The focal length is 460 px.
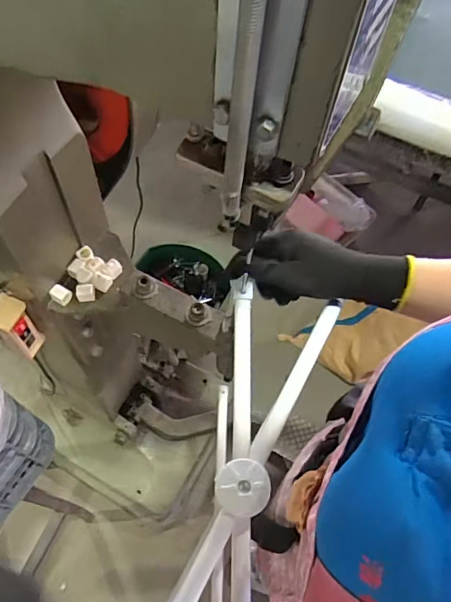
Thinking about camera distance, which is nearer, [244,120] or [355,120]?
[244,120]

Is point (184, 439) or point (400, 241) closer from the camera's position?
point (184, 439)

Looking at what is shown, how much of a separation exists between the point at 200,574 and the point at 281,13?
36.6 cm

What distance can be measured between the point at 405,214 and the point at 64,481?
1674 mm

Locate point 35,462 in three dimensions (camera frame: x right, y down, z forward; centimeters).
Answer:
(-30.2, 25.7, 68.8)

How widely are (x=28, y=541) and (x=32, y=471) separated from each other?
2.508ft

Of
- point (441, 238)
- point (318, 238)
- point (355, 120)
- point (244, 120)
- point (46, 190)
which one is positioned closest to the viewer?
point (244, 120)

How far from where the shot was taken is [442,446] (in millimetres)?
232

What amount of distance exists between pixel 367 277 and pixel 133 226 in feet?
5.055

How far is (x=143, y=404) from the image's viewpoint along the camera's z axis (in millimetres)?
1278

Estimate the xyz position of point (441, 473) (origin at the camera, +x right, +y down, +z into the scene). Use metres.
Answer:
(0.102, 0.083, 0.223)

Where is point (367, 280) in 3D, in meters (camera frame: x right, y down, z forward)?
(0.133, -0.017, 0.460)

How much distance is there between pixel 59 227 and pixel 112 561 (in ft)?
3.554

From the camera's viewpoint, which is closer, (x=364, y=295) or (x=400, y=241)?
(x=364, y=295)

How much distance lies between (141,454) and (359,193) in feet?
4.049

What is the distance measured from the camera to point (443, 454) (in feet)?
0.753

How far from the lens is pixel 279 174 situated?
288 millimetres

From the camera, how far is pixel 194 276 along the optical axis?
2.438 ft

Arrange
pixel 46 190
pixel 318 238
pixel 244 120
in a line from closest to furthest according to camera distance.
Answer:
pixel 244 120 < pixel 318 238 < pixel 46 190

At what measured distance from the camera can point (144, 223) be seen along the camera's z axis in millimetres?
1911

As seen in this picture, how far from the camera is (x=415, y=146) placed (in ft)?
3.033

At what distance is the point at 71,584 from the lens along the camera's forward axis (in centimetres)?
122.1

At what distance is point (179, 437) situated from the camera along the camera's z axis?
1.292 m
